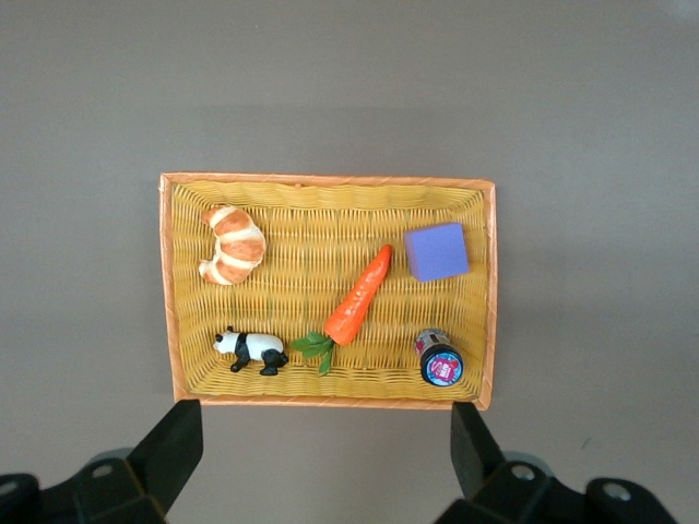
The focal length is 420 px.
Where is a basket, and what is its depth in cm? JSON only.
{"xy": [326, 224], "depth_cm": 55.8}
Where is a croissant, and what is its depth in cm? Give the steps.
Location: (241, 245)
Edges: (231, 284), (234, 207)
Apparent size = √((234 − 231)² + (284 − 207)²) = 77 px
Physical size ≈ 9.6 cm
Distance = focal length × physical size / apparent size = 420 × 9.6 / 77 = 52.4 cm
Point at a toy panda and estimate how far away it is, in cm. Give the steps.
Location: (251, 346)
Edges: (213, 345), (288, 361)
Apparent size = √((288 − 213)² + (361 − 345)²) = 77 px
Physical size ≈ 9.9 cm
Distance = focal length × physical size / apparent size = 420 × 9.9 / 77 = 54.0 cm
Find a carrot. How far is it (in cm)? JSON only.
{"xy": [343, 324], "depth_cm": 53.7}
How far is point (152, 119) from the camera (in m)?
0.543
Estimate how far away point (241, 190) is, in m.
0.514
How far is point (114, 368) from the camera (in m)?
0.581
